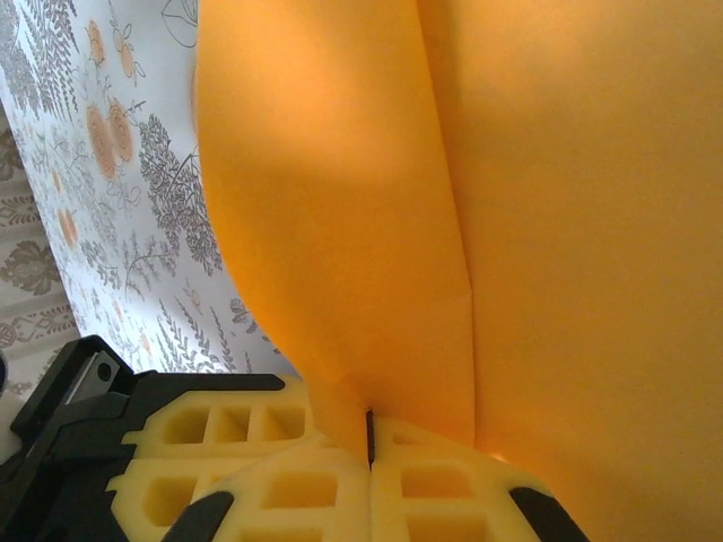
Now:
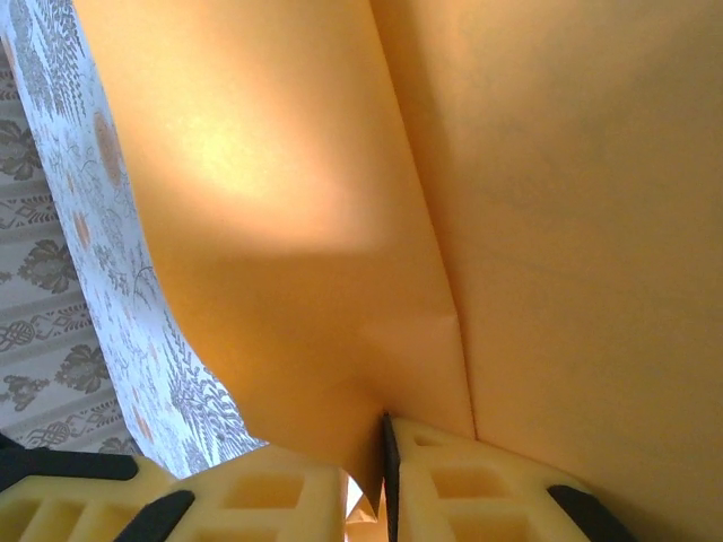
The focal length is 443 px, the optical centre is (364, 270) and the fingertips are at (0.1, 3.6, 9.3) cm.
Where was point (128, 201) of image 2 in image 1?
[122, 193]
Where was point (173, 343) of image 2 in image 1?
[168, 331]
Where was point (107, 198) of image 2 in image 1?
[99, 191]
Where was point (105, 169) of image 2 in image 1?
[98, 163]
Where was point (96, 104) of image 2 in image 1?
[90, 98]
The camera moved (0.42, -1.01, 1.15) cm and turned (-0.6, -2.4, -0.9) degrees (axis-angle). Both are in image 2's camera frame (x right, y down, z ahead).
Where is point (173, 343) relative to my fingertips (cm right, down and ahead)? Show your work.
In image 1: (168, 331)
Lens distortion: small
Without the rotation = (168, 331) rotated by (0.6, 2.4, 0.9) degrees = (189, 322)
Disparity in y = 322 - 343 = -21 px
Pixels from centre = 322 - 270 = 52 px
Depth = (focal length × move down - pixels from centre × move ahead) / disparity = (443 × (-1.01) - 52 × 1.15) / (-21) = (-447.43 - 59.8) / (-21) = -507.23 / (-21) = 24.2 cm
Right of the camera = (x - centre x) × depth / focal length = (173 - 364) × 24.2 / 443 = -10.4 cm
Down from the camera = (y - centre y) × depth / focal length = (343 - 270) × 24.2 / 443 = 4.0 cm
Offset = (right, down, depth) - fingertips = (-10.4, 4.0, 24.2) - (0.1, 3.6, 9.3) = (-10.5, 0.4, 14.9) cm
Is that point where the fingertips would close? no
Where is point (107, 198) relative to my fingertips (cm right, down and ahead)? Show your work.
In image 1: (99, 191)
Lens distortion: small
Without the rotation = (99, 191) rotated by (0.6, 2.4, 0.9) degrees = (124, 184)
Disparity in x = 124 - 107 = 17 px
Pixels from centre = 124 - 364 = -240 px
Depth = (focal length × move right - pixels from centre × move ahead) / disparity = (443 × 0.42 - (-240) × 1.15) / 17 = (186.06 - (-276)) / 17 = 462.06 / 17 = 27.2 cm
Right of the camera ≈ -16.0 cm
Down from the camera ≈ -4.5 cm
Offset = (right, down, depth) - fingertips = (-16.0, -4.5, 27.2) - (0.1, 3.6, 9.3) = (-16.1, -8.1, 17.9) cm
Is that point where the fingertips would close? no
